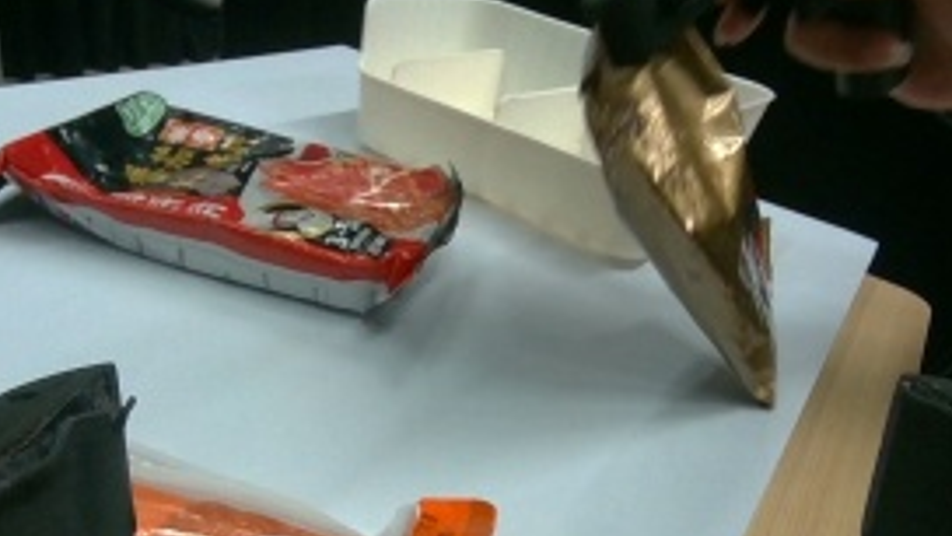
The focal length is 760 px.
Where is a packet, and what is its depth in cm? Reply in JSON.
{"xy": [316, 222], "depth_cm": 32.5}
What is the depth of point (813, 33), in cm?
27.1
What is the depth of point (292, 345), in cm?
30.3
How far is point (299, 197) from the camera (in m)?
0.35
